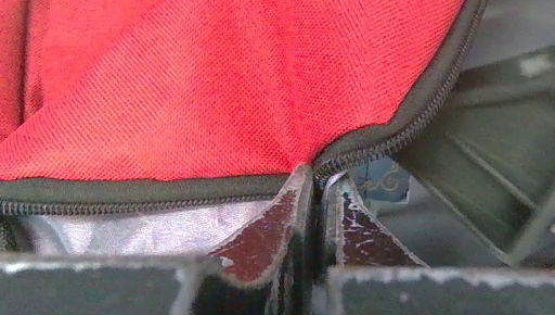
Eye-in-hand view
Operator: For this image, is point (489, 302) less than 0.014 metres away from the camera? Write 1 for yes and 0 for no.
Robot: 0
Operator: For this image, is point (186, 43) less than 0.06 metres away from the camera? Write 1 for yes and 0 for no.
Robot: 0
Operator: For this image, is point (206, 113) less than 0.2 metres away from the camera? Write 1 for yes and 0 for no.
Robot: 1
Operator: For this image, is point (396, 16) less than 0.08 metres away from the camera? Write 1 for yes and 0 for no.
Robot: 0
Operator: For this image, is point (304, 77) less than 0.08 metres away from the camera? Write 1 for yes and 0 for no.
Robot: 0
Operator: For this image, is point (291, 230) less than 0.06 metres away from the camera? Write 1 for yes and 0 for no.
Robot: 0
